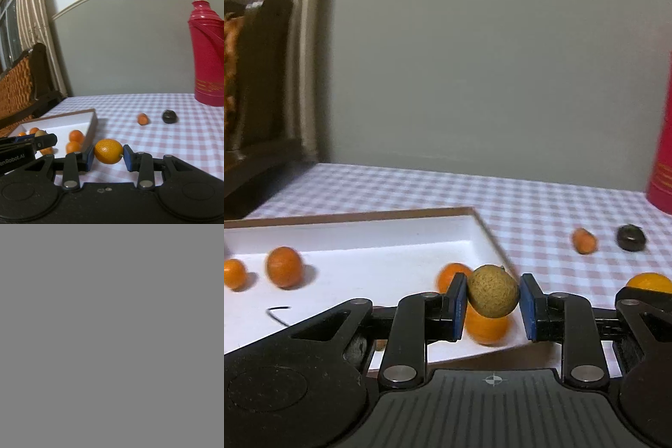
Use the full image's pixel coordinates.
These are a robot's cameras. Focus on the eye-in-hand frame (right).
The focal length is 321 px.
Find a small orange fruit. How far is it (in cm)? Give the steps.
Location: (582, 241)
Edges: (571, 234), (597, 251)
Size in pixels = sqrt((597 - 571)^2 + (251 - 234)^2) = 31 px
Real size: about 3.8 cm
Distance from the camera = focal length * real size / size in pixels = 321 * 3.8 / 31 = 39.3 cm
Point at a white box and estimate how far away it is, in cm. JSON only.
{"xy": [357, 247], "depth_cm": 34.0}
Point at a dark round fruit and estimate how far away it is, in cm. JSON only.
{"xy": [630, 237], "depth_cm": 38.6}
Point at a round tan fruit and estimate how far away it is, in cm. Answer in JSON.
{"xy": [493, 289], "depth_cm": 13.4}
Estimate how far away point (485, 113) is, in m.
0.608
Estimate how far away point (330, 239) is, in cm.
32.6
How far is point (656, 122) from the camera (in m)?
0.576
